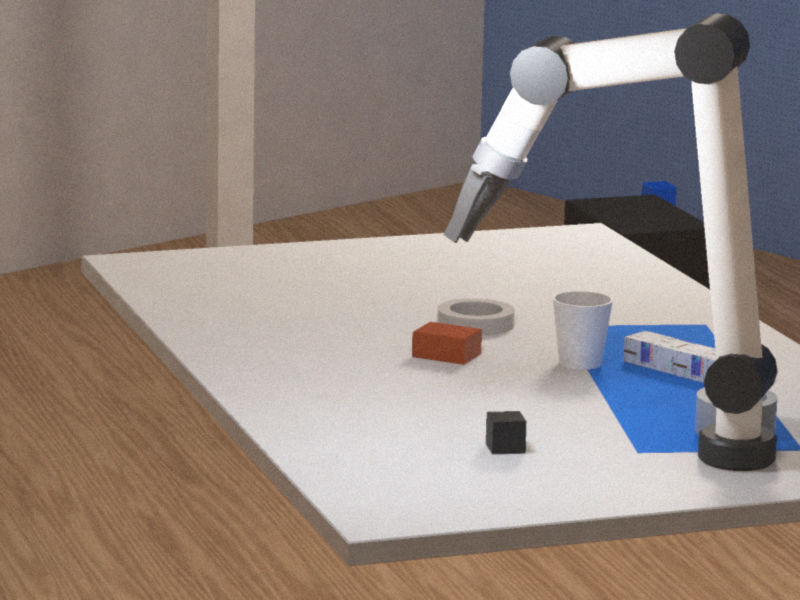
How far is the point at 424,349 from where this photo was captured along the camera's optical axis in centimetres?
414.6

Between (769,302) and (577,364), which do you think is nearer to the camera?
(577,364)

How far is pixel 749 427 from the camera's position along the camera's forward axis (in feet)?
12.192

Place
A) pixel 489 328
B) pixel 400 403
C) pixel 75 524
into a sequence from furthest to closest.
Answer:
pixel 75 524
pixel 489 328
pixel 400 403

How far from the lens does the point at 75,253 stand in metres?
7.615

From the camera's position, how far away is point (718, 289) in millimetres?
3682

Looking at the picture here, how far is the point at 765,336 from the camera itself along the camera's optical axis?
429.5cm

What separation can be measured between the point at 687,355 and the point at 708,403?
0.263 metres

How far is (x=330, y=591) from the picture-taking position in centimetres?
541.2

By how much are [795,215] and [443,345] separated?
375.2 centimetres

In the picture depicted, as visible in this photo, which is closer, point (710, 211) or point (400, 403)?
point (710, 211)

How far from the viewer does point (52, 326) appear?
276.59 inches

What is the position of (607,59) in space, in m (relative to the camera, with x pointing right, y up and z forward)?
(0.250, 0.290, 3.669)

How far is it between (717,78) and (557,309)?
594 mm

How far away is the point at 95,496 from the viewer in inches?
231.51

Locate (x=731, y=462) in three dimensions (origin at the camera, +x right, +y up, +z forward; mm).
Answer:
(404, -198, 3706)

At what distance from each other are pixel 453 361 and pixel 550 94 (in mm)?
558
